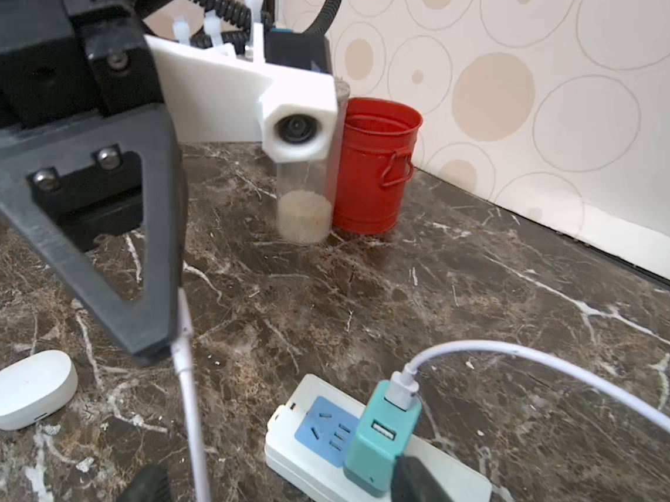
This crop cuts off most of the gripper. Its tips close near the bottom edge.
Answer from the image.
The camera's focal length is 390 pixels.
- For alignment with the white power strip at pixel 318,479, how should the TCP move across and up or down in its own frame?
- Move 2.1 cm right and 12.5 cm down.
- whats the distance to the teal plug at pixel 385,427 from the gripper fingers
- Looks like 12.8 cm.
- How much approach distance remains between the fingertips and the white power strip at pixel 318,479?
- Looks like 9.0 cm.
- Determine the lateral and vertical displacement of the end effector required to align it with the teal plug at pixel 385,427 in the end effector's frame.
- You'd move 5.4 cm right and 7.9 cm down.
